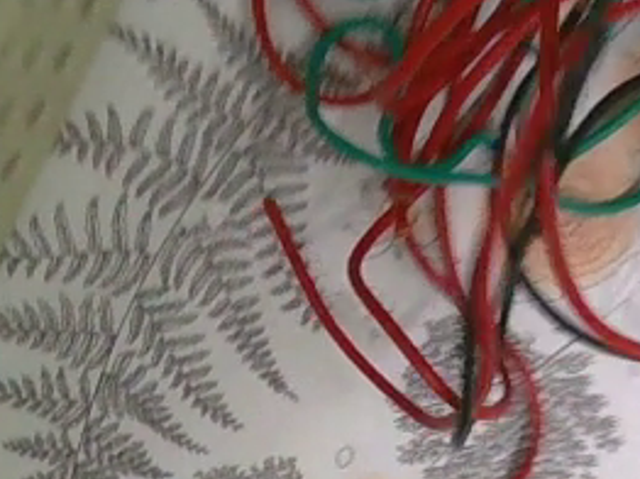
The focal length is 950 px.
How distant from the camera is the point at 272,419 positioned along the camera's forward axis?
0.882ft

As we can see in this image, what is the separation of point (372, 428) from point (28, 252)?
10.5cm

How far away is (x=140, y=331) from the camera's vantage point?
10.76 inches

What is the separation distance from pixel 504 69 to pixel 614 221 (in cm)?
4.9

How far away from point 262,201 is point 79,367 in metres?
0.07

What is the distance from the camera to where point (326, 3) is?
0.25 metres

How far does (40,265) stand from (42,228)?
0.033 feet

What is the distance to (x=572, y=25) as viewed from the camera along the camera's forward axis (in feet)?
0.78

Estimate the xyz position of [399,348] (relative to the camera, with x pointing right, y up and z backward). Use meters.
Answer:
(0.022, -0.029, -0.258)

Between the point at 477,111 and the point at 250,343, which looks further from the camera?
the point at 250,343

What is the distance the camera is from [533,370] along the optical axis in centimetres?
25.3

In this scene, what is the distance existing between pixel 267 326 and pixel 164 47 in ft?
0.25

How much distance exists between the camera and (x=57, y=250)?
0.28 m

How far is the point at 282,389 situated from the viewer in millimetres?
267

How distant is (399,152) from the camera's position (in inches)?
9.80

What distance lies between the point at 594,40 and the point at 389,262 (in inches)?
3.10

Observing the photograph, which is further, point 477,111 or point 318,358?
point 318,358

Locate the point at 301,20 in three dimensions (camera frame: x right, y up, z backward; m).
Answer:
(-0.004, 0.056, -0.254)

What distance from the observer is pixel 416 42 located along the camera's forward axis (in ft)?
0.79

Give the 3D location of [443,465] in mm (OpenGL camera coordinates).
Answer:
(34, -63, -261)
